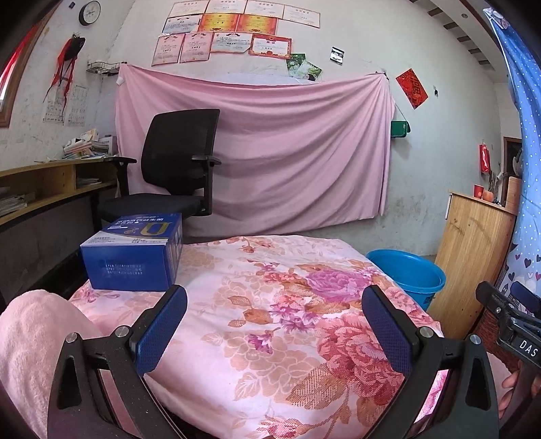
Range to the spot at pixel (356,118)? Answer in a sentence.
The spot at pixel (356,118) sits 48.4 in from the camera.
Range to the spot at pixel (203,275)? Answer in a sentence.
The spot at pixel (203,275) sits 12.4 in from the camera.
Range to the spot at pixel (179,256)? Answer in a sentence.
The spot at pixel (179,256) sits 13.8 in from the camera.
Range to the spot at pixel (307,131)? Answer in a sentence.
The spot at pixel (307,131) sits 47.4 in from the camera.
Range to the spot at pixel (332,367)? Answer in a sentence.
The spot at pixel (332,367) sits 5.8 in from the camera.
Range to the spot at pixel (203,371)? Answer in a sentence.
The spot at pixel (203,371) sits 5.4 in from the camera.
